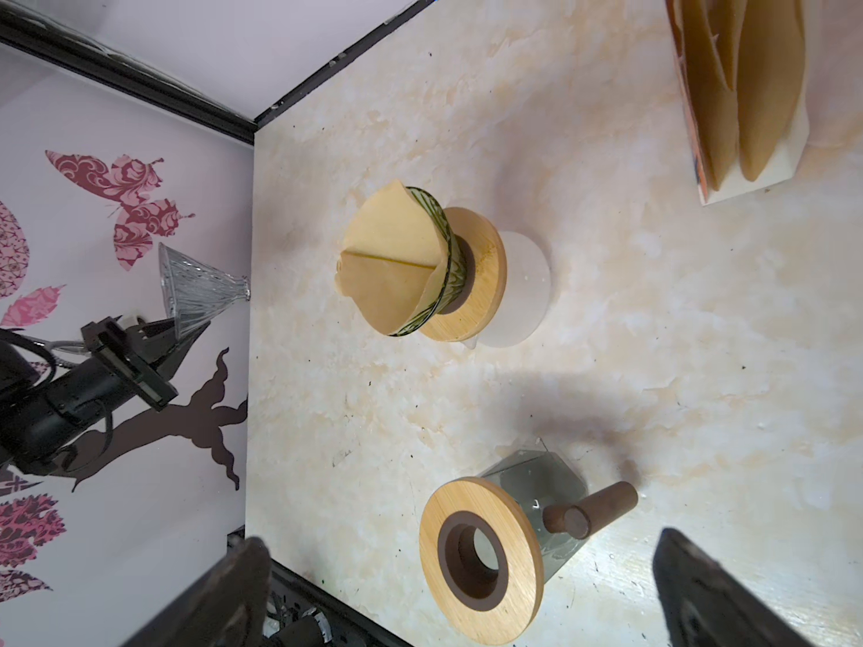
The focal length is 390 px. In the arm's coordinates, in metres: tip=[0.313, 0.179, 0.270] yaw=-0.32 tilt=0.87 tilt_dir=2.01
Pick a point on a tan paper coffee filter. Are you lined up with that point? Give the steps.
Tan paper coffee filter: pixel (392, 267)
Going straight down, the gripper lands at: (669, 434)
Error right in the picture ≈ -0.159 m
Error up in the picture ≈ 0.119 m
Picture right, in the arm's axes = (cos(yaw), sin(yaw)) = (cos(-0.32), sin(-0.32)) = (0.949, -0.315)
Picture up, in the arm's axes = (-sin(yaw), cos(yaw)) = (0.315, 0.949)
Move = error right × picture right + error up × picture up = -0.159 × (0.949, -0.315) + 0.119 × (0.315, 0.949) = (-0.113, 0.163) m
New position = tip + move = (0.313, 0.179) + (-0.113, 0.163) = (0.200, 0.342) m
Distance to move = √((-0.113)² + 0.163²) = 0.198 m
Lined up (within 0.02 m)? 0.198 ≥ 0.02, so no
